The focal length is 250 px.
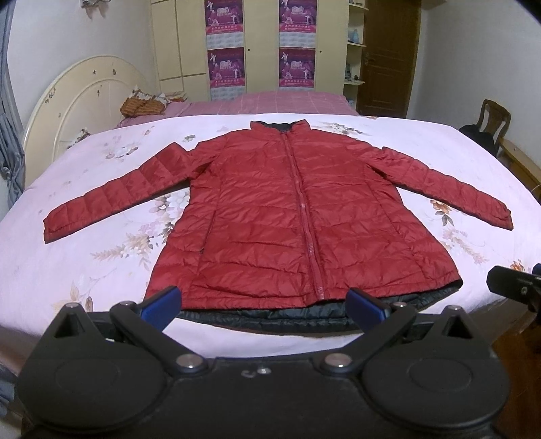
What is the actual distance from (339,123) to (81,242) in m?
0.85

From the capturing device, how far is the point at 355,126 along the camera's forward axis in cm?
79.0

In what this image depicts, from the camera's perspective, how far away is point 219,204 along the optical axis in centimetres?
44.6

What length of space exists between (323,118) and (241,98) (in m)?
1.35

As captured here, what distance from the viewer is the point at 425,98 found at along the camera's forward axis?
100.78 inches

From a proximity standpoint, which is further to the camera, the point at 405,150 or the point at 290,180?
the point at 405,150

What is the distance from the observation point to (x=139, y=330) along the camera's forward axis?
7.3 centimetres

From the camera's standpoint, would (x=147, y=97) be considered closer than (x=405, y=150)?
No

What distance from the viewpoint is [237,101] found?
1.87 m

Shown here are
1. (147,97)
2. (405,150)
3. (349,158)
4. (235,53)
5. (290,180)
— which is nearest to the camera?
(290,180)

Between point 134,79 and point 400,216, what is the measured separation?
232.8 cm

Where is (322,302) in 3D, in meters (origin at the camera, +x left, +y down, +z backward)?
(-0.069, 0.089, -0.292)

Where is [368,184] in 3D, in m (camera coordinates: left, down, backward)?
(-0.216, -0.093, -0.493)

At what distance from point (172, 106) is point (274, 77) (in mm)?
1147

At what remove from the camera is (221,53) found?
6.992 feet

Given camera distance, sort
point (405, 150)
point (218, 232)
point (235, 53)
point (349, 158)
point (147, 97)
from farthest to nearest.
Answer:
point (235, 53) → point (147, 97) → point (405, 150) → point (349, 158) → point (218, 232)

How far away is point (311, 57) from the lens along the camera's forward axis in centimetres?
218.1

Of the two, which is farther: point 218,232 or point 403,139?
point 403,139

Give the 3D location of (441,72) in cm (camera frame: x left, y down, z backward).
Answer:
(-215.9, -193.3, -205.0)

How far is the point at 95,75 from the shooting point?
1.17 metres

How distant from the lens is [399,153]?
0.60m

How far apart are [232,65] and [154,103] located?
1.02m

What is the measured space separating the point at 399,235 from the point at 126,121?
6.662 ft
